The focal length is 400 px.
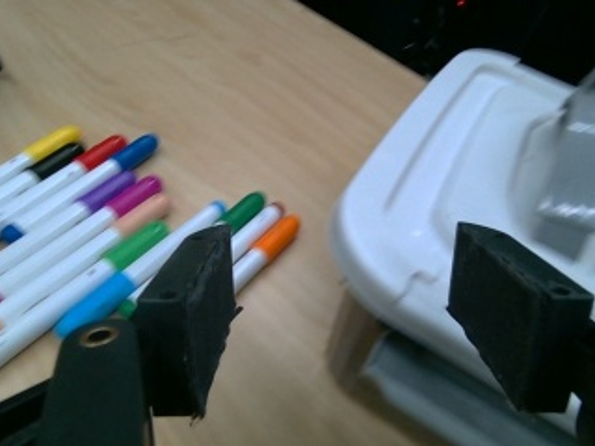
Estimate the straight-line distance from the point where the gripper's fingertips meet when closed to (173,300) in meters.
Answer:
0.06

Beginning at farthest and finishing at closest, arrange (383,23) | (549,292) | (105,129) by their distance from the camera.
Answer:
(383,23) > (105,129) > (549,292)

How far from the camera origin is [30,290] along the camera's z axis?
9.20 inches

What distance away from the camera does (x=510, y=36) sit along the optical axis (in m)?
1.72

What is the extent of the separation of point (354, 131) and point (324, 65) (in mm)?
134

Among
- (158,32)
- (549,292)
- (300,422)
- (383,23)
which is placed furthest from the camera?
(383,23)

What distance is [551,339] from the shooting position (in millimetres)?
68

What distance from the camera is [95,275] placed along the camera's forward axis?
0.806ft

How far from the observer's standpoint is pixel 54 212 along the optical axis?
0.905ft

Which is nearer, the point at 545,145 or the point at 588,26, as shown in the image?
the point at 545,145

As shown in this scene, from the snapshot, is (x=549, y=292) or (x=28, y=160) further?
(x=28, y=160)

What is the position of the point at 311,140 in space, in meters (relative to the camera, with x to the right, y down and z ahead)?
(0.014, -0.082, 0.399)

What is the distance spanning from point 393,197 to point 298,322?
12.5cm

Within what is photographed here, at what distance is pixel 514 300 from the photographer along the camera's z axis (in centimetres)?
7.5

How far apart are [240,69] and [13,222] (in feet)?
0.95

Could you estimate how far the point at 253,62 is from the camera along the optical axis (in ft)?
1.57

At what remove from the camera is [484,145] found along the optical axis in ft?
0.71

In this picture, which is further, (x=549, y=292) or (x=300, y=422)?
(x=300, y=422)

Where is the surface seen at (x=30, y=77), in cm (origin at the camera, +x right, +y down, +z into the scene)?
(-25.2, -13.8, 38.6)

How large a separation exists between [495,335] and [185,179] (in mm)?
290

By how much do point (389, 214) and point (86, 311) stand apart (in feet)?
0.58

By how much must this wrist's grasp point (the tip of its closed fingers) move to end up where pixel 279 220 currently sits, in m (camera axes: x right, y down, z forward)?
(-0.025, -0.011, 0.195)

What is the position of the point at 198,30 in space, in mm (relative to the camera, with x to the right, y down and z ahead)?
(-124, -241, 507)

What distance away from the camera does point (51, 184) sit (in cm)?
28.6

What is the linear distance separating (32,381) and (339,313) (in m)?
0.18

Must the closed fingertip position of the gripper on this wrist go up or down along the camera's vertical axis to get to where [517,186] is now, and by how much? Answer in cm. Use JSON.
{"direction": "up", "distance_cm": 2.7}

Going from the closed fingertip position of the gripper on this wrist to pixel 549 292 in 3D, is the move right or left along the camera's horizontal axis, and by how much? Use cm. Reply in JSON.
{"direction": "right", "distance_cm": 3.1}
